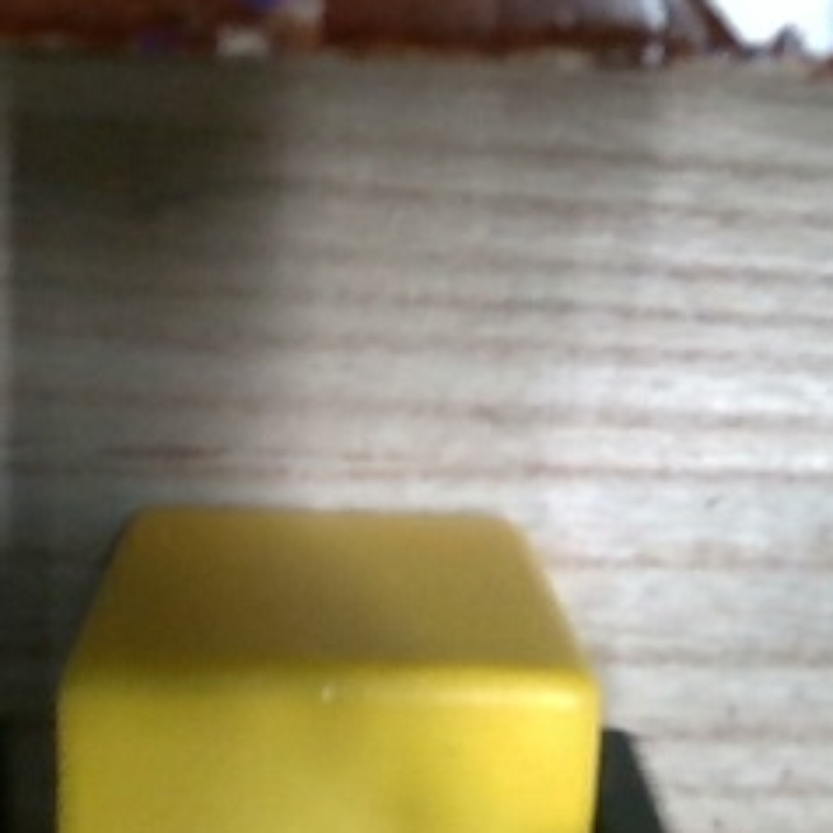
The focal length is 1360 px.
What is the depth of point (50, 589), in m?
0.170
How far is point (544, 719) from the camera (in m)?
0.123
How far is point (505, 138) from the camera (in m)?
0.165
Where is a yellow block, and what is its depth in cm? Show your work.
Pixel: (327, 715)
Endpoints: (61, 822), (589, 822)
Size in pixels = 589 − 61 = 528 px
Real size ≈ 4.8 cm
Depth = focal length × real size / size in pixels = 1360 × 4.8 / 528 = 12.4 cm
